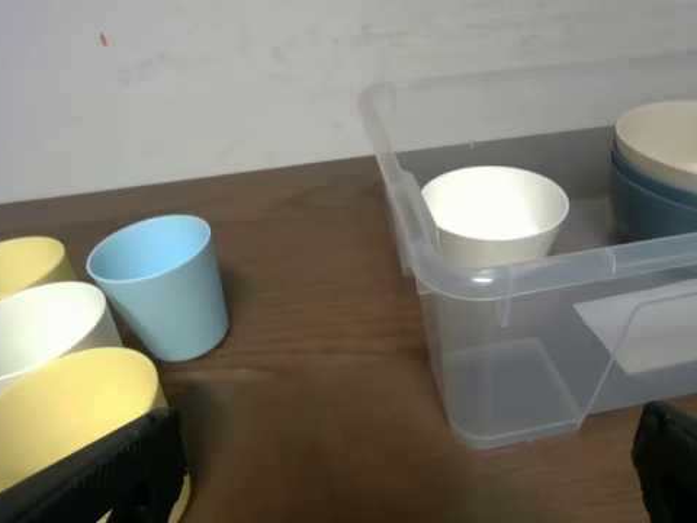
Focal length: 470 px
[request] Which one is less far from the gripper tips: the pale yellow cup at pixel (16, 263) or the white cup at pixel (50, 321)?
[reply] the white cup
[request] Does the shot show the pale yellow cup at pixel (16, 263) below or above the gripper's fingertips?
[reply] above
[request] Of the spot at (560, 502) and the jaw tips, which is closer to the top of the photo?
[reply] the jaw tips
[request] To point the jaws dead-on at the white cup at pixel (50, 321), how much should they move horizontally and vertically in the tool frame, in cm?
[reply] 21.1 centimetres to the left, then 8.5 centimetres down
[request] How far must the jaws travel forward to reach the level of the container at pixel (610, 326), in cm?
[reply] around 11.0 centimetres
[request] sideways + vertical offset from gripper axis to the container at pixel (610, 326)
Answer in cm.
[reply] 9.7 centimetres to the right, then 4.9 centimetres down
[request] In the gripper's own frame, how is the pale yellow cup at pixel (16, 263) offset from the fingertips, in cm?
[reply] 26.3 centimetres to the left, then 7.0 centimetres down, then 21.7 centimetres forward
